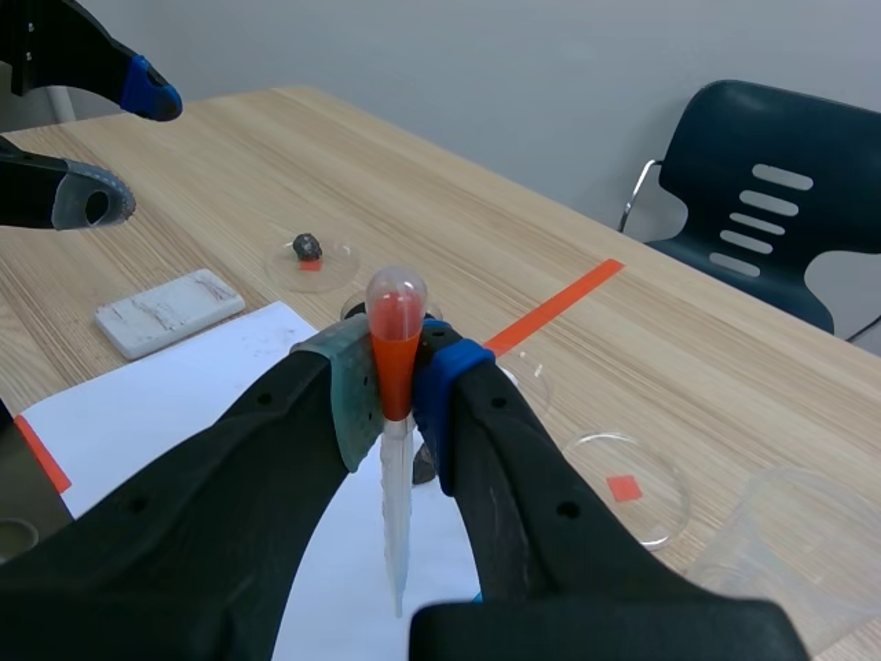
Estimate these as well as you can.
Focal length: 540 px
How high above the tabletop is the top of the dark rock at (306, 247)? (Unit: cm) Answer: 2.0cm
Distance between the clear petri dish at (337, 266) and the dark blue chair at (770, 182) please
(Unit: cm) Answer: 94.5cm
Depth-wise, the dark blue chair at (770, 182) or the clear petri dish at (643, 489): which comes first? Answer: the clear petri dish
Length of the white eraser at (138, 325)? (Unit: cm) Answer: 10.2cm
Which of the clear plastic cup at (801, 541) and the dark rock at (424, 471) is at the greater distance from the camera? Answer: the dark rock
